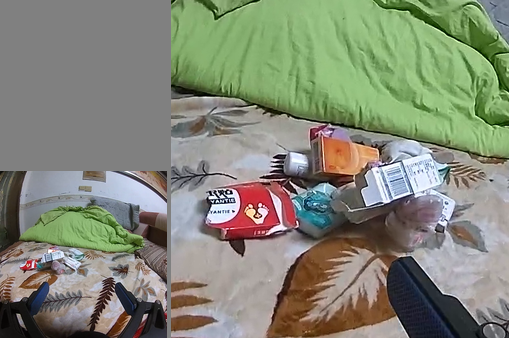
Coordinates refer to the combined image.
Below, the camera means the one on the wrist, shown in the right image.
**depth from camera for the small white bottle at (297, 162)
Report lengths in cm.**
Approximately 42.5 centimetres.

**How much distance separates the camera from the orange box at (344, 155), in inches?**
Approximately 17.0 inches.

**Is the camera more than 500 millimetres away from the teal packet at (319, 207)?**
Nope.

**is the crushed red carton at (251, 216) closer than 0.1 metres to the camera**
Nope.

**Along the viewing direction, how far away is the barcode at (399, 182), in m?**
Approximately 0.315 metres.

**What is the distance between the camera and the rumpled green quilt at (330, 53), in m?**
Approximately 0.683 metres.

